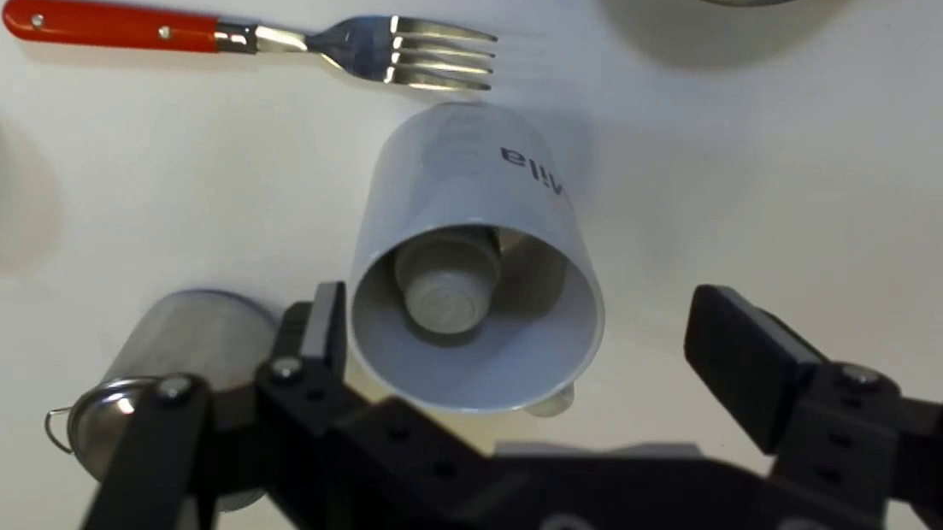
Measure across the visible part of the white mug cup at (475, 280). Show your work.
Real size: about 12.0 cm
Edge pixels: (475, 103), (475, 411)
Apparent size = 411 - 103 = 308 px
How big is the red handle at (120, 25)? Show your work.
Real size: about 8.2 cm
Edge pixels: (3, 15), (214, 34)
Apparent size = sqrt((214 - 3)^2 + (34 - 15)^2) = 212 px
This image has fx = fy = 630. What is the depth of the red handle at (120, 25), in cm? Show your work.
Distance = focal length * real size / apparent size = 630 * 8.2 / 212 = 24.4 cm
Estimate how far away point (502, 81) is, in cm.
25.6
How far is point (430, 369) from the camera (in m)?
0.230
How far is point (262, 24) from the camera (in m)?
0.250
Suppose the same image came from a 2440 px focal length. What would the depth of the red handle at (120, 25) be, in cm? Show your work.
Distance = focal length * real size / apparent size = 2440 * 8.2 / 212 = 94.4 cm
